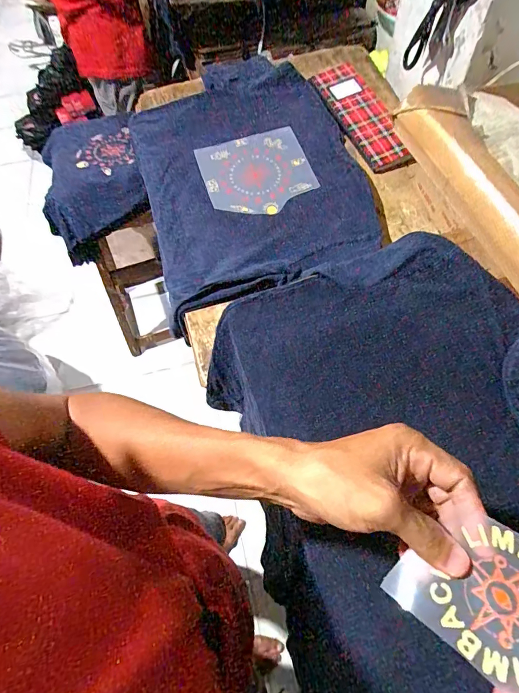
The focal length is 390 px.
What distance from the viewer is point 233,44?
135.4 cm

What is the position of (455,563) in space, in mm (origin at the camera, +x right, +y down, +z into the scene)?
(112, 123, 218)

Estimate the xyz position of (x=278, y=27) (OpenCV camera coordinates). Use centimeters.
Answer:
(7.1, -116.0, 138.4)

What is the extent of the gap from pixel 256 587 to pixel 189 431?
1153mm

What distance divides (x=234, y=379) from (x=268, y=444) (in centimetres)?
29.6

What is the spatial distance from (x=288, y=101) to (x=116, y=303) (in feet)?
3.220

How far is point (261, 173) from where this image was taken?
83.3cm

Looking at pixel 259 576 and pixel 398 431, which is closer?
pixel 398 431

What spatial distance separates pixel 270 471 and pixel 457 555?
0.118 meters

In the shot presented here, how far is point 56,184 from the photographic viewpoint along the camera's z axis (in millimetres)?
1149

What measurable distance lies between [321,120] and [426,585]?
0.944 metres

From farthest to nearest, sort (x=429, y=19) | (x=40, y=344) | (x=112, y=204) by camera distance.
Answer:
1. (x=40, y=344)
2. (x=112, y=204)
3. (x=429, y=19)

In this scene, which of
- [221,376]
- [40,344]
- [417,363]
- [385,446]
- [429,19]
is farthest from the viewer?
[40,344]

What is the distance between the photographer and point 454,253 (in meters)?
0.490

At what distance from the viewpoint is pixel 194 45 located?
4.551 feet

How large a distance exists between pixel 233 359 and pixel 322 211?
0.426 meters

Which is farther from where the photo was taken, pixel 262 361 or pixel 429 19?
pixel 429 19

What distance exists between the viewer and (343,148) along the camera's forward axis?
85.3cm

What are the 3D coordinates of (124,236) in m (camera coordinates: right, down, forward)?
(-0.679, -0.559, 1.999)

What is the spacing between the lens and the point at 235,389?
55.6 cm

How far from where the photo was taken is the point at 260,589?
122.2 cm

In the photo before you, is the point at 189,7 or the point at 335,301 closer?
the point at 335,301

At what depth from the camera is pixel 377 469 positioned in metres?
0.231
